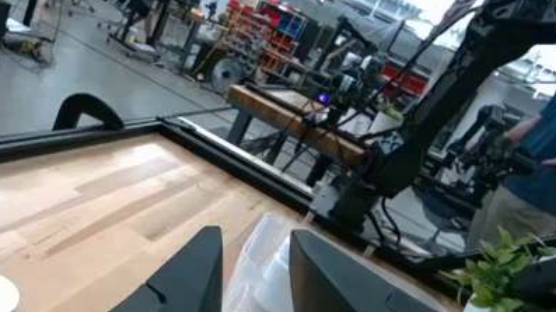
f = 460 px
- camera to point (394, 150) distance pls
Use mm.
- 718 mm
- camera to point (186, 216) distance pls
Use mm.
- 590 mm
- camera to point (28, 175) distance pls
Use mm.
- 492 mm
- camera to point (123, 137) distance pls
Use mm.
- 739 mm
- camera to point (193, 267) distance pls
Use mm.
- 80 mm
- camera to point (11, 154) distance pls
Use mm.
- 499 mm
